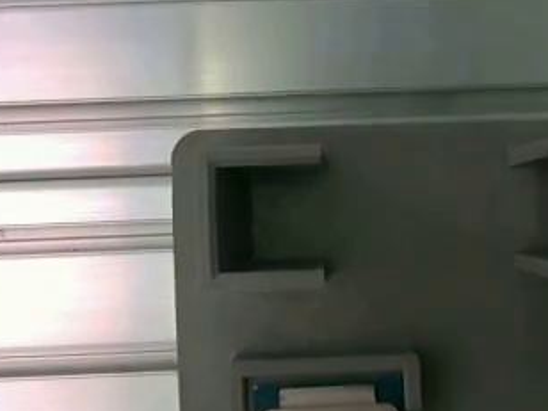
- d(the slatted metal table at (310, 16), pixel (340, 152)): 4.6 centimeters
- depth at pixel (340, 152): 22.2 centimeters
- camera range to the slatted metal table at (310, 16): 22.9 centimeters
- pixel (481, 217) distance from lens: 21.9 centimeters
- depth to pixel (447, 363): 22.0 centimeters
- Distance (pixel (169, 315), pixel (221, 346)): 2.1 centimeters
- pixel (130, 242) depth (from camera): 23.4 centimeters
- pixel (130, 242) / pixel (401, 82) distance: 10.2 centimeters
